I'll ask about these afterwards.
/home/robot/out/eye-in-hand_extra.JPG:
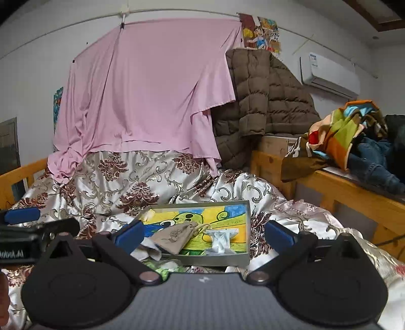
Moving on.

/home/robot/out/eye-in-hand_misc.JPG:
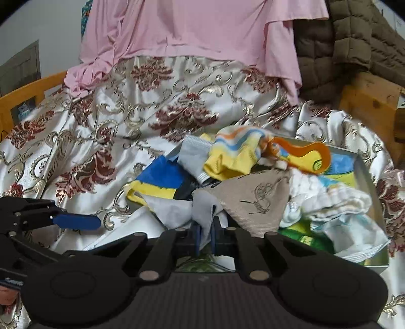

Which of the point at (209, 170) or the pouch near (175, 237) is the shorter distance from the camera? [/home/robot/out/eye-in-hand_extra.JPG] pouch near (175, 237)
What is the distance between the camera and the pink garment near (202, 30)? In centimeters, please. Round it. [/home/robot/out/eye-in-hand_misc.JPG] 69
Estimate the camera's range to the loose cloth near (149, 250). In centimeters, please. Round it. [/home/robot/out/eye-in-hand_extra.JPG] 37
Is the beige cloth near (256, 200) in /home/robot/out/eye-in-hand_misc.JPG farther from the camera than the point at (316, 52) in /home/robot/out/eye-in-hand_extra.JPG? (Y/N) N
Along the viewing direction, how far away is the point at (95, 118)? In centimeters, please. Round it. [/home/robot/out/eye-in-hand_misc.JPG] 43
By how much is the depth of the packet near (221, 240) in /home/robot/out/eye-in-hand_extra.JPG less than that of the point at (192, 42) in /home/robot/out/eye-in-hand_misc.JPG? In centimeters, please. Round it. 32
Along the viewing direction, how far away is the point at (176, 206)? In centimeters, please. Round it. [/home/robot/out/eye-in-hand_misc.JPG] 15
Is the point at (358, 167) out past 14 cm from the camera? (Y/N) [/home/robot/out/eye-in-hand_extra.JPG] Y
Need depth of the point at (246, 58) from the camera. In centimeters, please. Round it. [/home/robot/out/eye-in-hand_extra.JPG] 79
